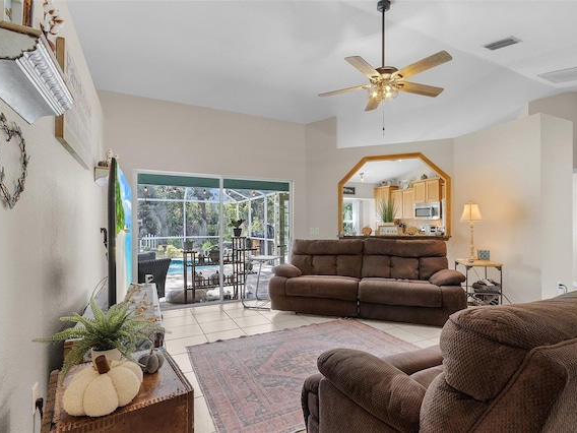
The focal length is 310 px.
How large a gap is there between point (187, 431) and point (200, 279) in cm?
387

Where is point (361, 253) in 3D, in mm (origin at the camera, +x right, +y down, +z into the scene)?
(1100, 561, 4619)

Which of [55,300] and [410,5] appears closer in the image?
[55,300]

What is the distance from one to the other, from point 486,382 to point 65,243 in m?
2.18

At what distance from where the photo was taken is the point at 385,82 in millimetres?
2835

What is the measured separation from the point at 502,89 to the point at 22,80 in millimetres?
5651

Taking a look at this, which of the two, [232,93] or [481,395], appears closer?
[481,395]

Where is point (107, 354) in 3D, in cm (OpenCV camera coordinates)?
(-69, 52, 118)

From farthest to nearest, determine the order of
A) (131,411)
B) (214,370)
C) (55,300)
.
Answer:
(214,370) → (55,300) → (131,411)

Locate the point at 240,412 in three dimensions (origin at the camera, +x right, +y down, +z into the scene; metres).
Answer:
(-0.32, 1.30, 2.05)

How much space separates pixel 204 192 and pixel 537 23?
14.8 feet

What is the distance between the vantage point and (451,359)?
32.3 inches

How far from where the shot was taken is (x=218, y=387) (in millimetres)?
2359

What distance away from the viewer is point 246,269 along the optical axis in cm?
512

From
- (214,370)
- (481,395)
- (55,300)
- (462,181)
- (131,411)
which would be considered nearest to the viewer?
(481,395)

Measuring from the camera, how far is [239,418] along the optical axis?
6.52ft

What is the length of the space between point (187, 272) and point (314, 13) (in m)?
3.87

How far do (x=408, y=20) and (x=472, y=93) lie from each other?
7.64 ft

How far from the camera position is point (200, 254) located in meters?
4.89

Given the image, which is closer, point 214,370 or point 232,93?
point 214,370

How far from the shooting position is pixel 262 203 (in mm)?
5356

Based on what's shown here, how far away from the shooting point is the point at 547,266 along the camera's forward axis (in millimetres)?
4043

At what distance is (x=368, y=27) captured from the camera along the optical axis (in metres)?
3.07
